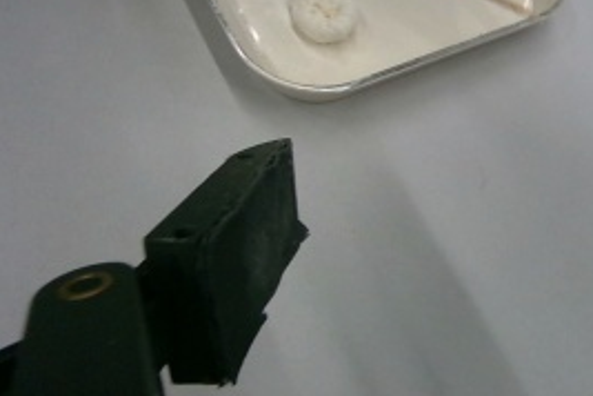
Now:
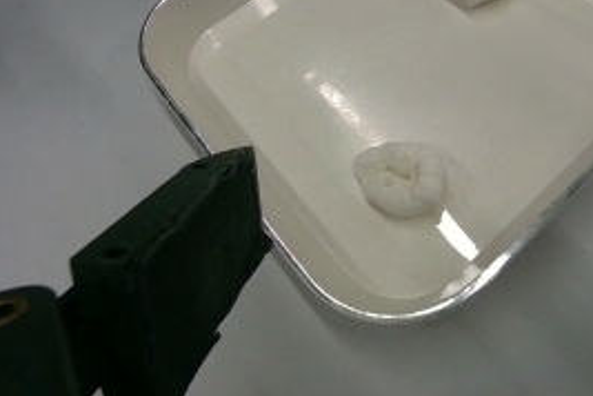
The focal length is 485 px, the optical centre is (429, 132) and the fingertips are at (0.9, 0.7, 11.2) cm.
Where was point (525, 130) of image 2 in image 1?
[422, 21]
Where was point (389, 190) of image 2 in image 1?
[312, 16]
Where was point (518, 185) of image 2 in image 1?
[405, 52]
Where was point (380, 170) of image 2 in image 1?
[309, 4]
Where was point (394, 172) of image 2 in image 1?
[319, 8]
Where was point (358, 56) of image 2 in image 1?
out of view
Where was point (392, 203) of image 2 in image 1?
[310, 26]
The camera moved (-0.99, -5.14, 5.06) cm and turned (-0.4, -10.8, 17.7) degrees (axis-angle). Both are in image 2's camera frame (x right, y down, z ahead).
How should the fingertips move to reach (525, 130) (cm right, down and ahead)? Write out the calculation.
Same point in image 1: (422, 21)
Lens distortion: small
Corrected for the turn = (422, 21) rotated by (0.4, 10.8, -17.7) degrees = (478, 10)
Parallax in y = 10 - 130 = -120 px
Pixels from centre = 10 - 132 = -122 px
Depth = (focal length * move down - pixels from centre * move ahead) / parallax = (485 * (-5.14) - (-122) * 5.06) / (-120) = (-2492.9 - (-617.32)) / (-120) = -1875.58 / (-120) = 15.6 cm
Right of the camera = (x - centre x) * depth / focal length = (525 - 429) * 15.6 / 485 = 3.1 cm
Down from the camera = (y - centre y) * depth / focal length = (130 - 132) * 15.6 / 485 = -0.1 cm
From the fingertips = (right, down, depth) - fingertips = (3.1, -0.1, 15.6) - (0.9, 0.7, 11.2) = (2.2, -0.8, 4.4) cm
Between the fingers? no
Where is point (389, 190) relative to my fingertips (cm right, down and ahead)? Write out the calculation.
Same point in image 1: (312, 16)
Lens distortion: small
Corrected for the turn = (312, 16) rotated by (0.4, 10.8, -17.7) degrees = (375, 42)
Parallax in y = 42 - 190 = -148 px
Pixels from centre = 42 - 132 = -90 px
Depth = (focal length * move down - pixels from centre * move ahead) / parallax = (485 * (-5.14) - (-90) * 5.06) / (-148) = (-2492.9 - (-455.4)) / (-148) = -2037.5 / (-148) = 13.8 cm
Right of the camera = (x - centre x) * depth / focal length = (389 - 429) * 13.8 / 485 = -1.1 cm
Down from the camera = (y - centre y) * depth / focal length = (190 - 132) * 13.8 / 485 = 1.7 cm
From the fingertips = (right, down, depth) - fingertips = (-1.1, 1.7, 13.8) - (0.9, 0.7, 11.2) = (-2.0, 1.0, 2.6) cm
Between the fingers? no
